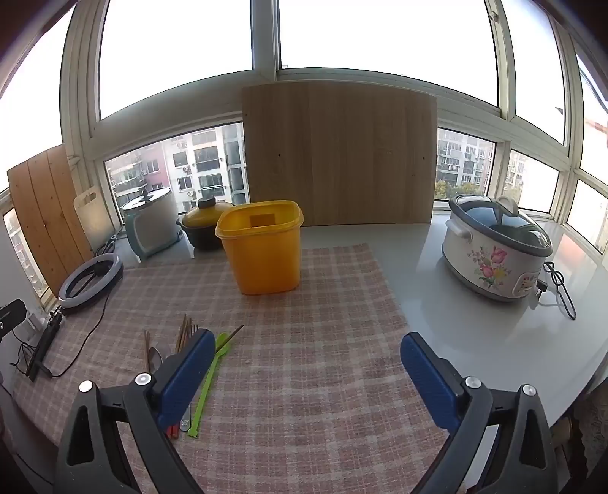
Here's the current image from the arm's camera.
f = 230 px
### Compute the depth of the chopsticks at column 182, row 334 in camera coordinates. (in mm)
352 mm.

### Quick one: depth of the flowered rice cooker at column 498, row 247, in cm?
31.3 cm.

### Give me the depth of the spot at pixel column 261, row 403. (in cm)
26.1 cm.

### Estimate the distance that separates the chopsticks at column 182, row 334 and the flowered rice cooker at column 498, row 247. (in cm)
57.9 cm.

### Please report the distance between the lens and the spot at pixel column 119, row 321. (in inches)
14.4 in.

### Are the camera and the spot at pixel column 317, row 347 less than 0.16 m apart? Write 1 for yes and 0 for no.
0

